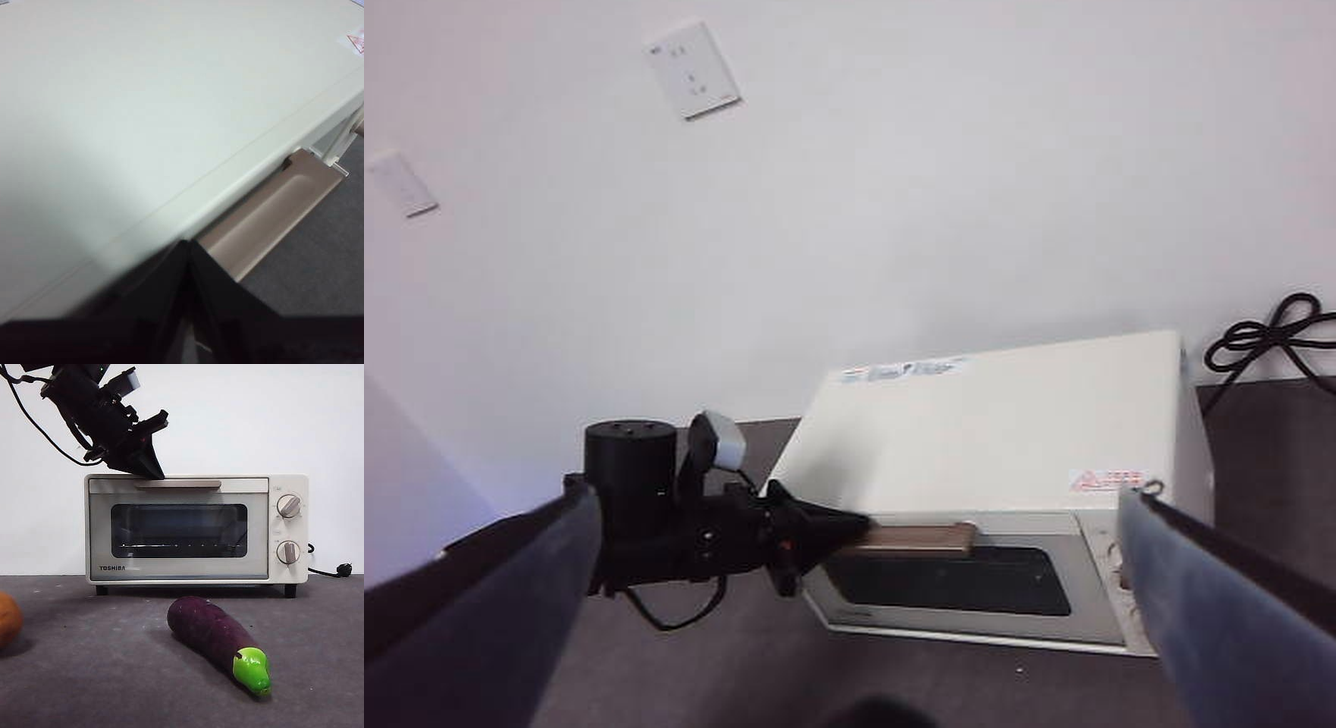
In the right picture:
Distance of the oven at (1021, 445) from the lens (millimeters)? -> 605 millimeters
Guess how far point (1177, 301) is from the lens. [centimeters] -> 80.9 centimeters
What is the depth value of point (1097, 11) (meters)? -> 0.661 meters
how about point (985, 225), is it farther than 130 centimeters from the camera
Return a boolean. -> False
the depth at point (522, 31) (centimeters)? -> 88.1 centimeters
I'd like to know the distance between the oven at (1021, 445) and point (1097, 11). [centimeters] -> 39.0 centimeters
